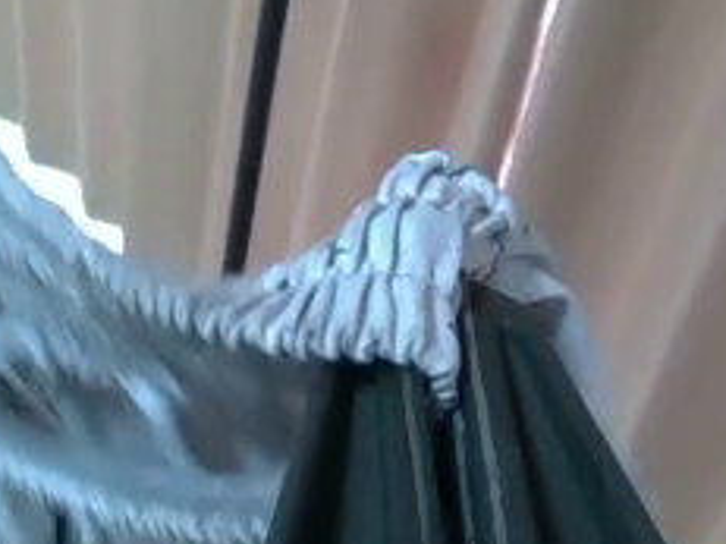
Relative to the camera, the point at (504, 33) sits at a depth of 33.4 inches.
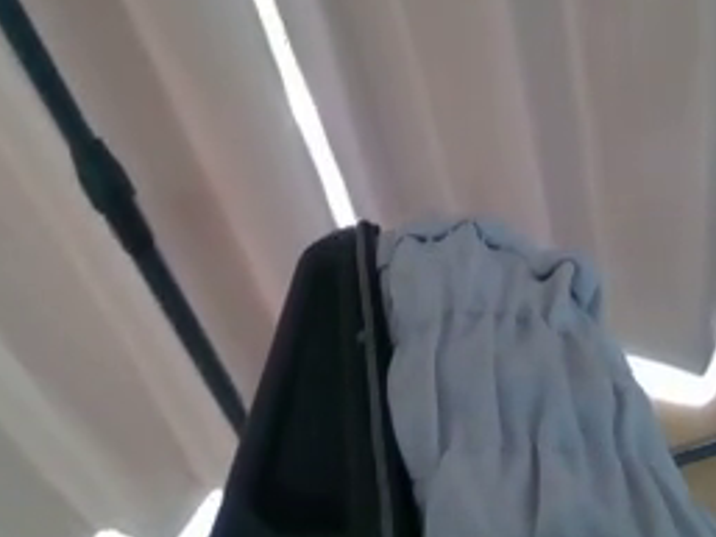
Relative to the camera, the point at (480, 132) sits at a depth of 36.4 inches.
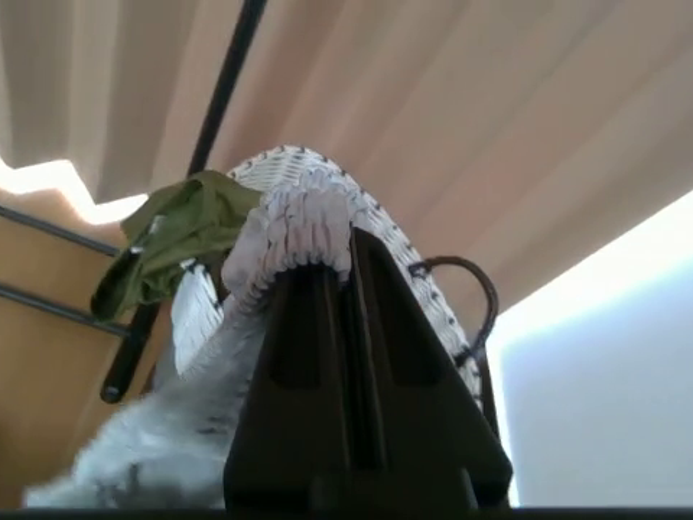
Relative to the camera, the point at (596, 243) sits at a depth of 39.3 inches.
